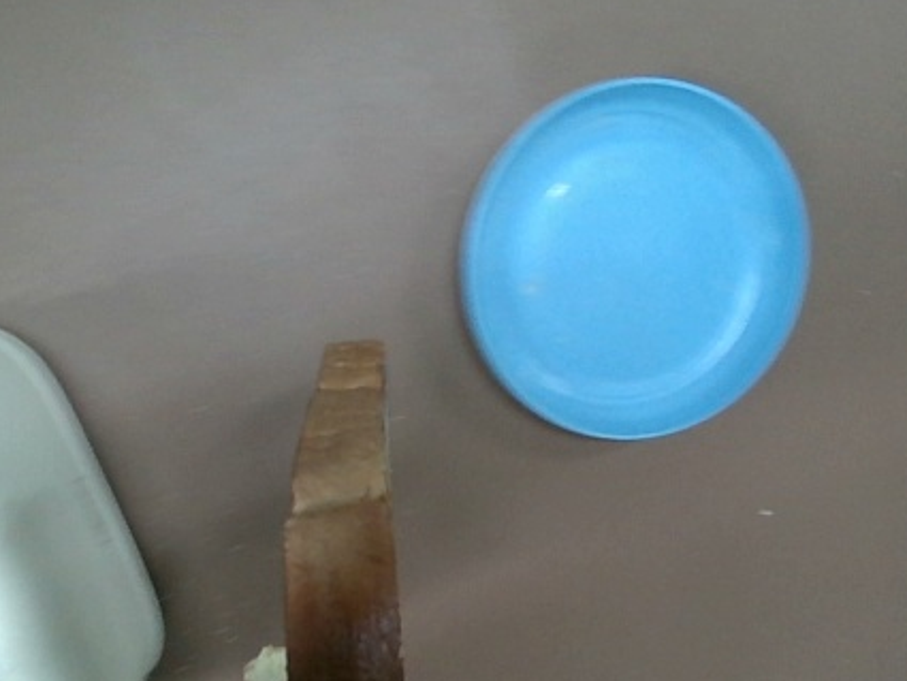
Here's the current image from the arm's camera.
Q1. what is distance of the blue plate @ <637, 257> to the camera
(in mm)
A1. That's 477 mm.

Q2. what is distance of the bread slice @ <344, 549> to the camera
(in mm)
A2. That's 140 mm.

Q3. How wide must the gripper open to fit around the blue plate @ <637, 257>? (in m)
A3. That'd be about 0.204 m.

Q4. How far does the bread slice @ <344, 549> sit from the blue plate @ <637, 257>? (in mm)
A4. ~386 mm

